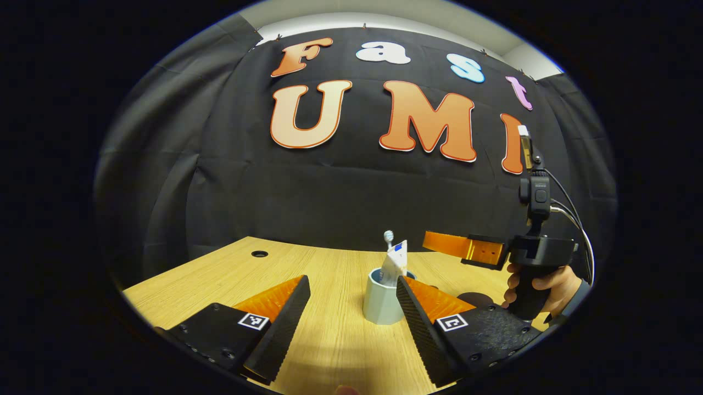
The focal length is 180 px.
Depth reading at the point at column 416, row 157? About 565 mm
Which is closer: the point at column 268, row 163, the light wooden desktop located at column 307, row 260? The light wooden desktop located at column 307, row 260
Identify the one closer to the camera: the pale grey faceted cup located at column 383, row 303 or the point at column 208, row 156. The pale grey faceted cup located at column 383, row 303
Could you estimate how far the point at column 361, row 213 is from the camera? About 604 mm
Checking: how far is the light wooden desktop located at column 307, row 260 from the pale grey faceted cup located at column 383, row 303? About 330 mm
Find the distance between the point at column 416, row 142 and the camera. About 554 mm
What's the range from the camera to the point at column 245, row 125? About 600 mm
